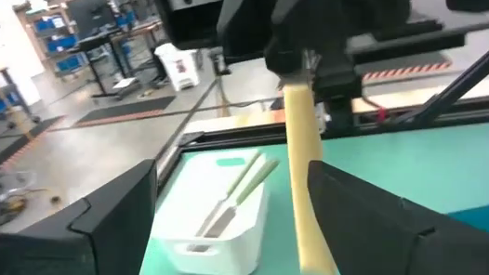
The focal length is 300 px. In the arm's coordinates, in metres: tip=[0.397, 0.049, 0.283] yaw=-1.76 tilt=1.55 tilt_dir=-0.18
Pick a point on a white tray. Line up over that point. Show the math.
White tray: pixel (228, 256)
Spot straight below the gripper: below the picture
Gap right in the picture ≈ -0.049 m
Gap up in the picture ≈ 0.188 m
Picture right, in the arm's axes = (cos(yaw), sin(yaw)) = (cos(-1.76), sin(-1.76)) = (-0.188, -0.982)
Picture up, in the arm's axes = (-sin(yaw), cos(yaw)) = (0.982, -0.188)
Move = gap right × picture right + gap up × picture up = -0.049 × (-0.188, -0.982) + 0.188 × (0.982, -0.188) = (0.194, 0.013) m
New position = tip + move = (0.397, 0.049) + (0.194, 0.013) = (0.591, 0.062) m
Distance to move = √(0.194² + 0.013²) = 0.194 m
Lined up to begin with (within 0.02 m)? 0.194 ≥ 0.02, so no
